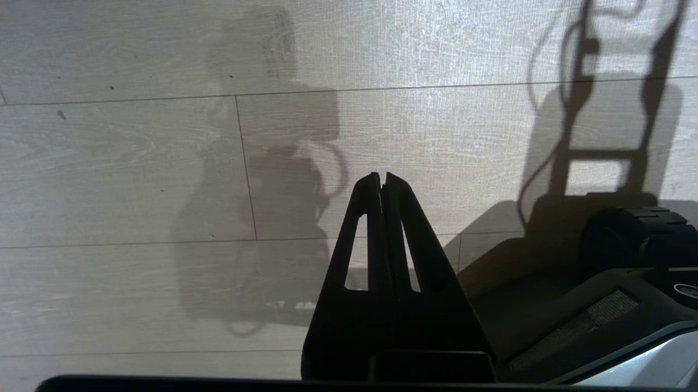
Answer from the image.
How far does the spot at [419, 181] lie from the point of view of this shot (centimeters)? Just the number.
46.4
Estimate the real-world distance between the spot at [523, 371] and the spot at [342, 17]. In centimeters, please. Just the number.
39.8
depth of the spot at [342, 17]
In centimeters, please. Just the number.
39.6
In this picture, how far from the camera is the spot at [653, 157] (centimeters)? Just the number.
44.8
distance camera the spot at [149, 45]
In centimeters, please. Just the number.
40.9
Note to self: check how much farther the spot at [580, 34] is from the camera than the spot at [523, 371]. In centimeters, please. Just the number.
9.6
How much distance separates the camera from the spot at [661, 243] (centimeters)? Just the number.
37.0
